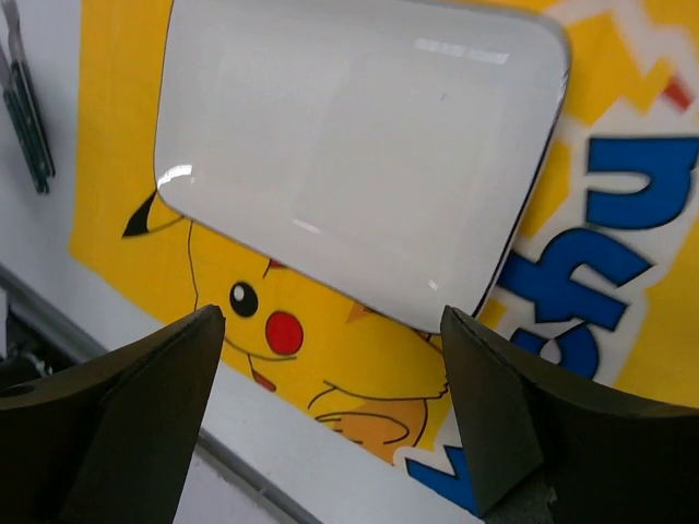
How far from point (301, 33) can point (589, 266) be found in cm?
19.8

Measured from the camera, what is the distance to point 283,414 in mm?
330

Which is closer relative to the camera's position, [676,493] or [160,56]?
[676,493]

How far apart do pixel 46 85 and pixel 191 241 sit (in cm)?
24.2

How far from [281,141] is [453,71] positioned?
110 millimetres

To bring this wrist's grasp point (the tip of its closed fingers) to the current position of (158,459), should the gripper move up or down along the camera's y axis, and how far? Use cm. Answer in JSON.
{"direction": "down", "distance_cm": 2.8}

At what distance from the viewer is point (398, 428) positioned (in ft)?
0.913

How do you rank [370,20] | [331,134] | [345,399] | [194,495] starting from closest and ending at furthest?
1. [370,20]
2. [331,134]
3. [345,399]
4. [194,495]

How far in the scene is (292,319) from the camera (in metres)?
0.308

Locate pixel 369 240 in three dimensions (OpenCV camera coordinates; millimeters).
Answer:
(11, -16, 242)

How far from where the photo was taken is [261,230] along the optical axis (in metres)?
0.276

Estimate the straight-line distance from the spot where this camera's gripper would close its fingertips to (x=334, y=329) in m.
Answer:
0.143

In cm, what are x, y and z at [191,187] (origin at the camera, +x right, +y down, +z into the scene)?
(-11.1, -5.7, 30.0)

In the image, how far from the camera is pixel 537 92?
18.2 centimetres

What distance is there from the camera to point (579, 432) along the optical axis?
0.202 feet

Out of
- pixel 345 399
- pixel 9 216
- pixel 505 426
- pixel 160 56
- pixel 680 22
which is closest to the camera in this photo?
pixel 505 426

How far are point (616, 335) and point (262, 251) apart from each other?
0.662ft

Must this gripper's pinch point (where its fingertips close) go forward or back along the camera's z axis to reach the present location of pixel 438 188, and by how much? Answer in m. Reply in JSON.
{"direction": "forward", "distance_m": 0.067}

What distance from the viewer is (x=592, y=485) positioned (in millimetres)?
61

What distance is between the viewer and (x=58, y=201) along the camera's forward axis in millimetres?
442

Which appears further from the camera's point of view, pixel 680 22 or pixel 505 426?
pixel 680 22

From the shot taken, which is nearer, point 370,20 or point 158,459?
point 158,459

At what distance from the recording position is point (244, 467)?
36.5cm

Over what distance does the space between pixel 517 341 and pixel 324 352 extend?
0.424ft

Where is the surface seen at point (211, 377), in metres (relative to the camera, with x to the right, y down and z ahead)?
(-0.045, 0.035, 0.138)

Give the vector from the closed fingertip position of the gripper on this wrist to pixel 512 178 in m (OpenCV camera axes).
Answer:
(0.081, -0.058, 0.045)
